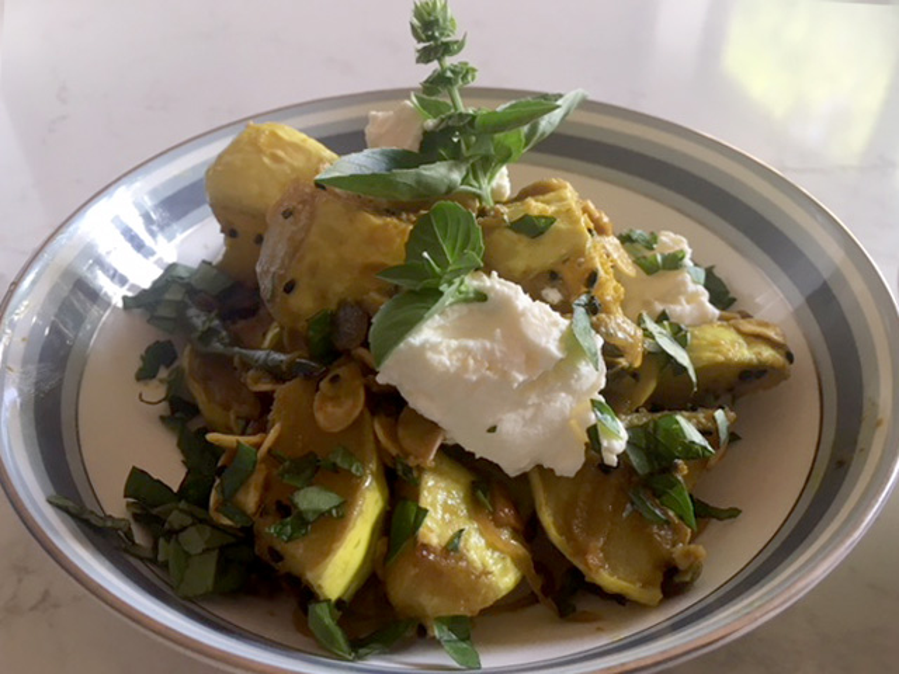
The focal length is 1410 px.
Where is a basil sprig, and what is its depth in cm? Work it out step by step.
Location: (429, 274)
Endpoints: (375, 364), (469, 212)
Apparent size = sqrt((469 - 375)^2 + (364 - 212)^2) = 179 px
Real size ≈ 4.2 cm
Depth = focal length * real size / apparent size = 1410 * 4.2 / 179 = 33.1 cm
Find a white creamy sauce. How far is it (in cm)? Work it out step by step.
Location: (502, 379)
Endpoints: (415, 329), (620, 450)
Apparent size = sqrt((620 - 415)^2 + (450 - 329)^2) = 238 px
Real size ≈ 5.6 cm
Depth = focal length * real size / apparent size = 1410 * 5.6 / 238 = 33.2 cm
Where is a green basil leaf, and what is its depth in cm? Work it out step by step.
Location: (394, 174)
Endpoints: (320, 173), (464, 176)
Apparent size = sqrt((464 - 320)^2 + (176 - 173)^2) = 144 px
Real size ≈ 3.4 cm
Depth = focal length * real size / apparent size = 1410 * 3.4 / 144 = 33.3 cm
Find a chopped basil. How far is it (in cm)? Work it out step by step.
Location: (669, 343)
Endpoints: (644, 313), (696, 386)
Apparent size = sqrt((696 - 644)^2 + (386 - 313)^2) = 90 px
Real size ≈ 2.4 cm
Depth = focal length * real size / apparent size = 1410 * 2.4 / 90 = 37.6 cm
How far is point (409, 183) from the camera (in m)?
0.336
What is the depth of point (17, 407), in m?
0.358
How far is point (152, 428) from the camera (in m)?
0.387
